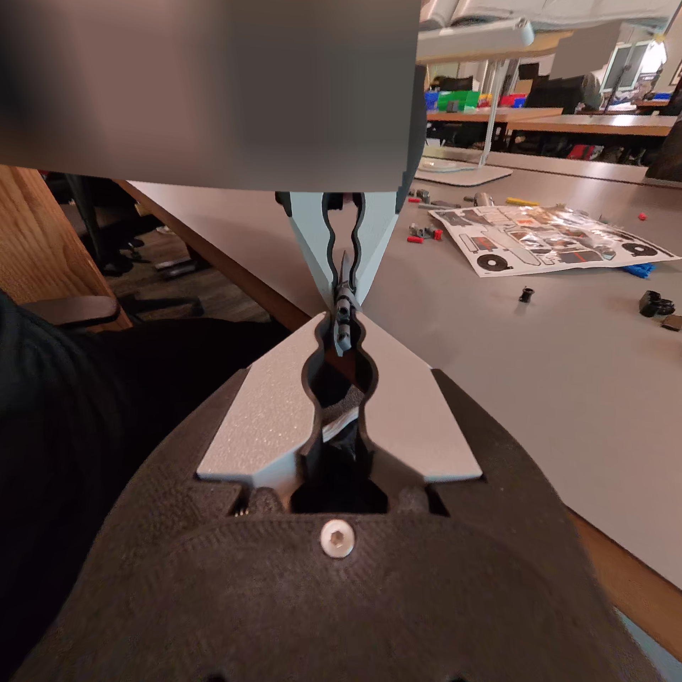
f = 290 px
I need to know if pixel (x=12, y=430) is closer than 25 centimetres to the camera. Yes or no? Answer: Yes
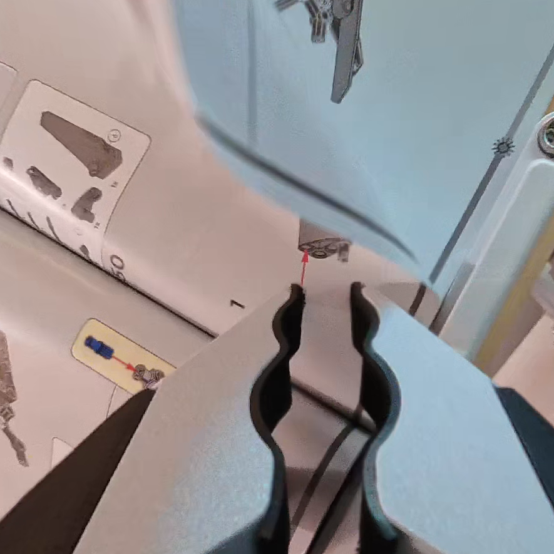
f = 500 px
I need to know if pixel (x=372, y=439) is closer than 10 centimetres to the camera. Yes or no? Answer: No
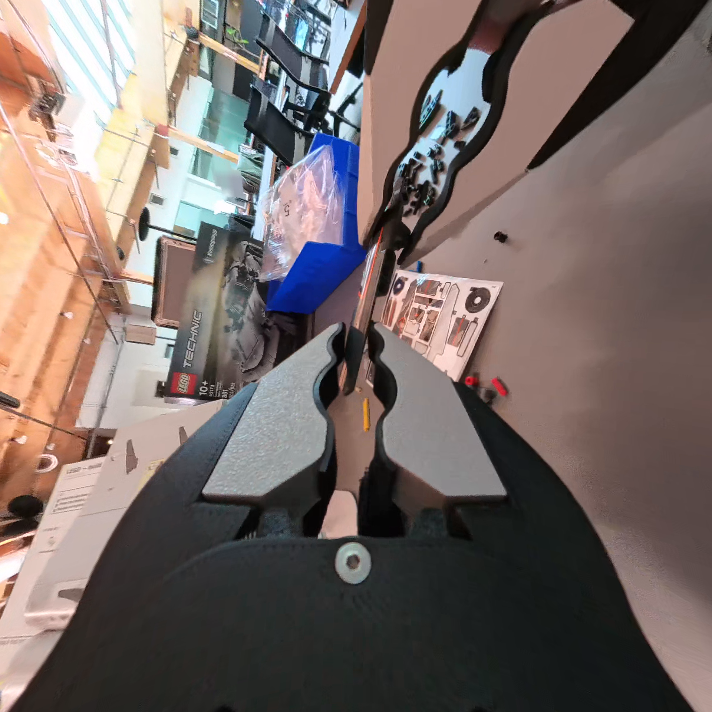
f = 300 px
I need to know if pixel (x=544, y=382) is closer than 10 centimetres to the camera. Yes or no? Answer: No
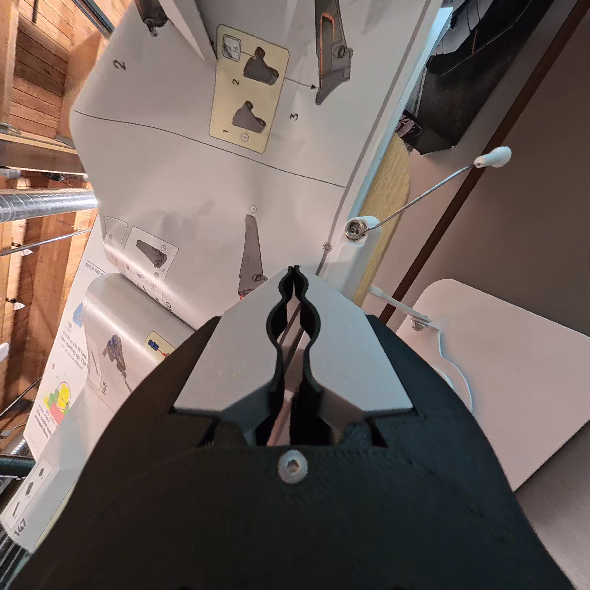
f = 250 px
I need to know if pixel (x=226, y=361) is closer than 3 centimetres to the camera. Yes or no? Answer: No
